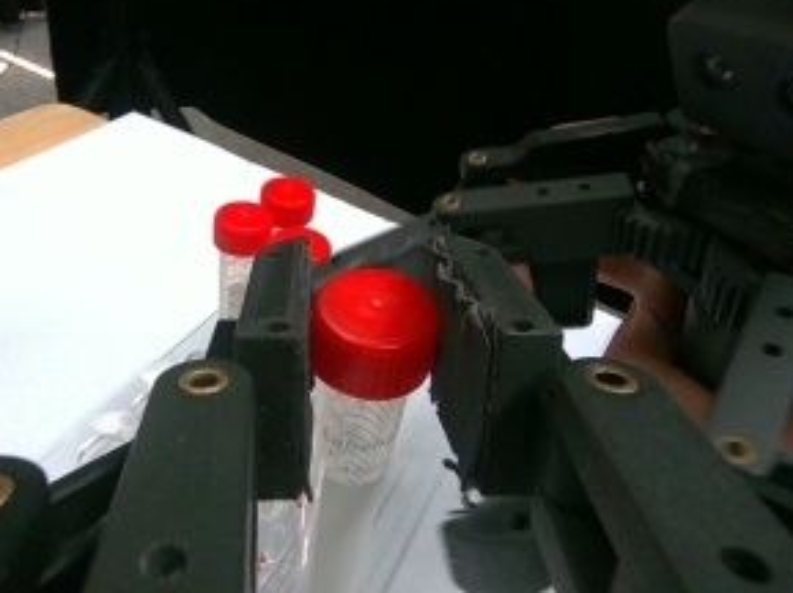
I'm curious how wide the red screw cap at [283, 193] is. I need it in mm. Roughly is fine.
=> 19 mm.
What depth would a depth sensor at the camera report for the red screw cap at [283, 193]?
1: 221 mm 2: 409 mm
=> 1
